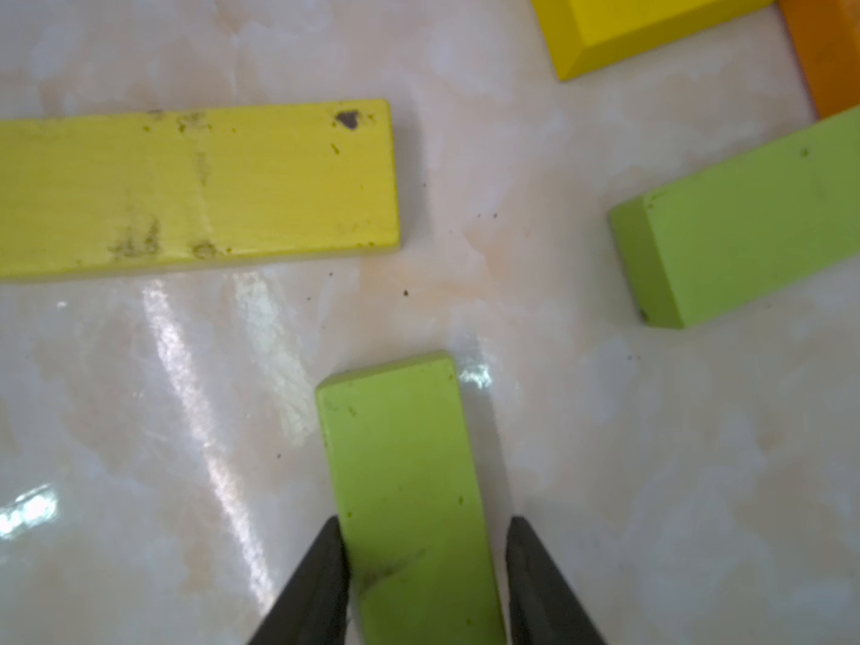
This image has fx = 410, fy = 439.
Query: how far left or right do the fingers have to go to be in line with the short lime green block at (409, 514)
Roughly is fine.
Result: left by 6 mm
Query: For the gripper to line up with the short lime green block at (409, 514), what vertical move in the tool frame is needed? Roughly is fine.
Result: up by 16 mm
